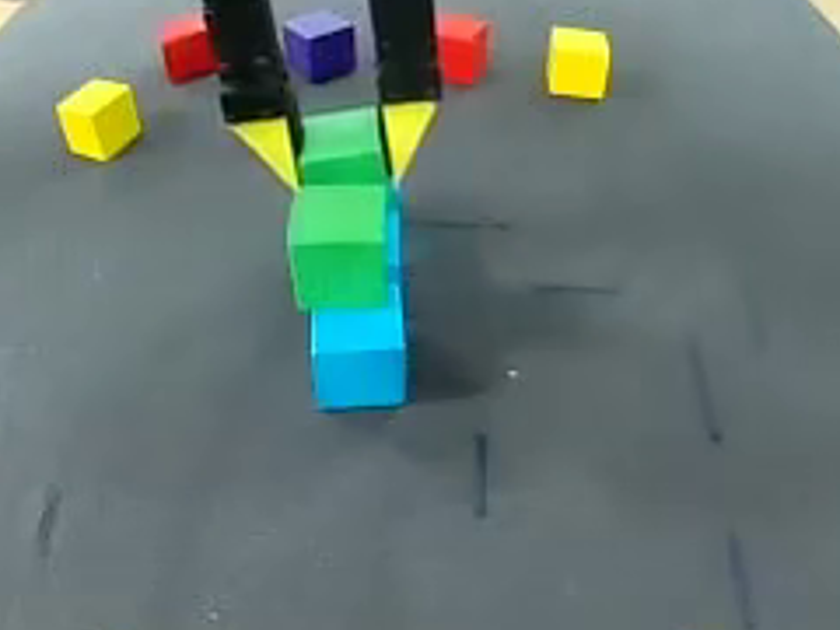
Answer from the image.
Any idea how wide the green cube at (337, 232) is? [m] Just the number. 0.030
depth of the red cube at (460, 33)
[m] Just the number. 0.368
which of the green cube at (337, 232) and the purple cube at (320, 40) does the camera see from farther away purple cube
